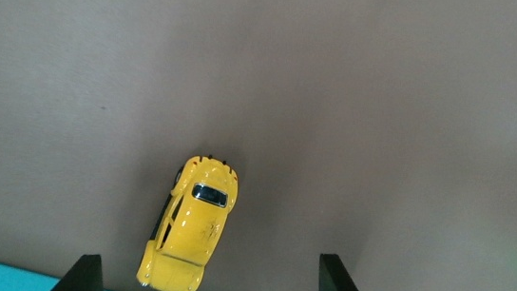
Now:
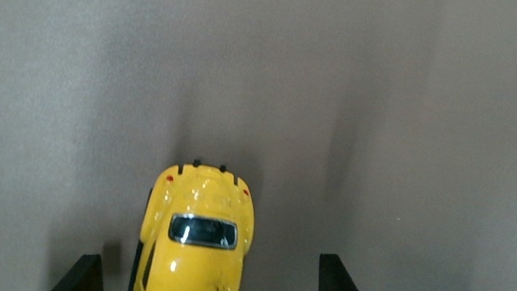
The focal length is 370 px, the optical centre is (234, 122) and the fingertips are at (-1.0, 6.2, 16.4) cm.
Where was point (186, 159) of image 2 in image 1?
[205, 152]
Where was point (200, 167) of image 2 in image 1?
[211, 159]
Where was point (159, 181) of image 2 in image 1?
[188, 163]
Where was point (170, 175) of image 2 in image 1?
[195, 161]
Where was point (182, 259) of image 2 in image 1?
[195, 208]
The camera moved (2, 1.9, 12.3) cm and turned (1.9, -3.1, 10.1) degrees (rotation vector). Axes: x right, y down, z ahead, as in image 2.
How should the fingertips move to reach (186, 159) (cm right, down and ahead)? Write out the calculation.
Same point in image 1: (205, 152)
Lens distortion: small
Without the rotation = (205, 152) rotated by (-1.9, 3.1, -10.1) degrees = (232, 167)
Disparity in x = 232 - 186 = 46 px
Pixels from centre = 232 - 234 = -2 px
Depth = (focal length * move right - pixels from centre * move ahead) / disparity = (370 * 2 - (-2) * 12.3) / 46 = (740 - (-24.6)) / 46 = 764.6 / 46 = 16.6 cm
Right of the camera = (x - centre x) * depth / focal length = (186 - 234) * 16.6 / 370 = -2.2 cm
Down from the camera = (y - centre y) * depth / focal length = (159 - 122) * 16.6 / 370 = 1.7 cm
From the fingertips = (right, down, depth) - fingertips = (-2.2, 1.7, 16.6) - (-1.0, 6.2, 16.4) = (-1.2, -4.5, 0.2) cm
Between the fingers? no
